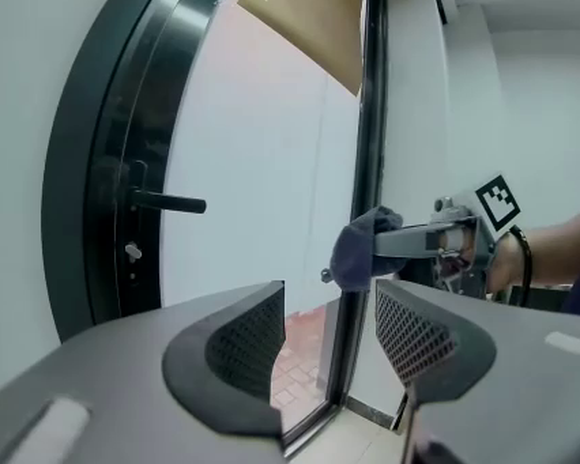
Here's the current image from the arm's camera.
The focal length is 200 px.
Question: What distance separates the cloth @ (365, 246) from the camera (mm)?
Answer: 202 millimeters

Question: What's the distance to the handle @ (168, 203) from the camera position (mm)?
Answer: 303 millimeters

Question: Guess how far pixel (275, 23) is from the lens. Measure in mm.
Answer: 377 millimeters

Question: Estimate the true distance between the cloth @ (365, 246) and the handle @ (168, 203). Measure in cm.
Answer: 28.9 centimeters

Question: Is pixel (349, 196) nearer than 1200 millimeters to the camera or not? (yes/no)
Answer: yes

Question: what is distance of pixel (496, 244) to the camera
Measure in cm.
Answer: 15.9 centimeters

